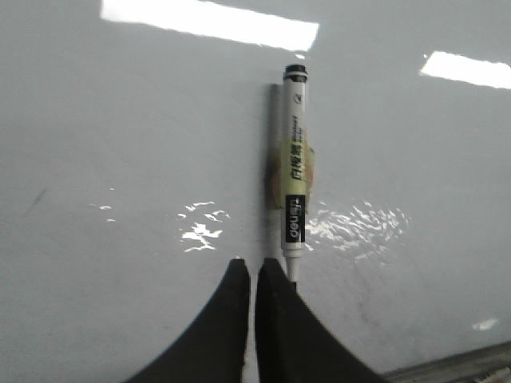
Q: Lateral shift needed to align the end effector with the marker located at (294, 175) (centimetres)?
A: 2.4 centimetres right
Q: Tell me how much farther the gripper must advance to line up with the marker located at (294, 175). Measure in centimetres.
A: 11.7 centimetres
